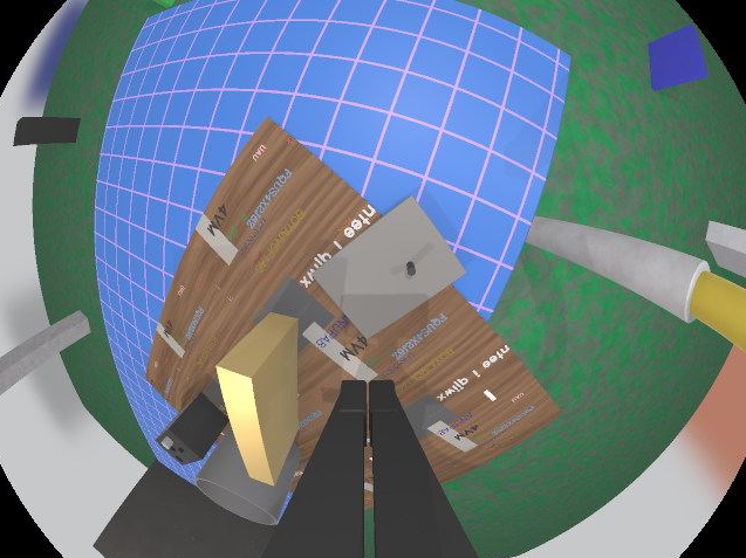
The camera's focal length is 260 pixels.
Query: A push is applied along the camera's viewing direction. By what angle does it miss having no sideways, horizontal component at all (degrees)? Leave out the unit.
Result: 18
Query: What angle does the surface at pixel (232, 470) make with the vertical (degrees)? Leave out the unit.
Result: 0
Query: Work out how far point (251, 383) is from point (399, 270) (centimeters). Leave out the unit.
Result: 13
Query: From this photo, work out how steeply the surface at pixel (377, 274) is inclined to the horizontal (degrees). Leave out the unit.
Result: 0
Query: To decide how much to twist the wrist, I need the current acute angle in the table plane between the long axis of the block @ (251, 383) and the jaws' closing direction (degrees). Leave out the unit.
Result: 81
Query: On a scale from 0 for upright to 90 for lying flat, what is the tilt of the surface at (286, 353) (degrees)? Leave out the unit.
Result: 0
